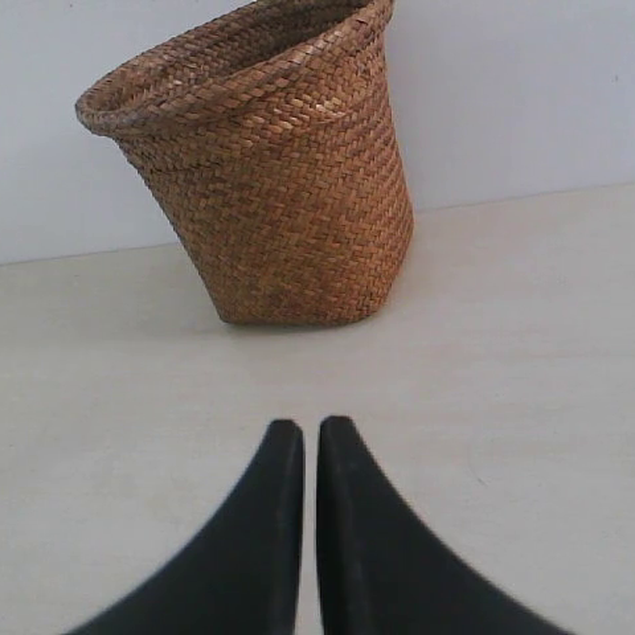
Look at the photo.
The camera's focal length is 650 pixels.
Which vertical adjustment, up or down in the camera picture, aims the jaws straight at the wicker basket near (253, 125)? Up.
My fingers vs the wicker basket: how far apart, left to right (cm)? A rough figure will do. 3 cm left.
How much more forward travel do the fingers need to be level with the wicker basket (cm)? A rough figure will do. 35 cm.
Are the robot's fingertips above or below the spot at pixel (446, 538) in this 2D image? Above.
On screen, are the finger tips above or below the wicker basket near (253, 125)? Below.
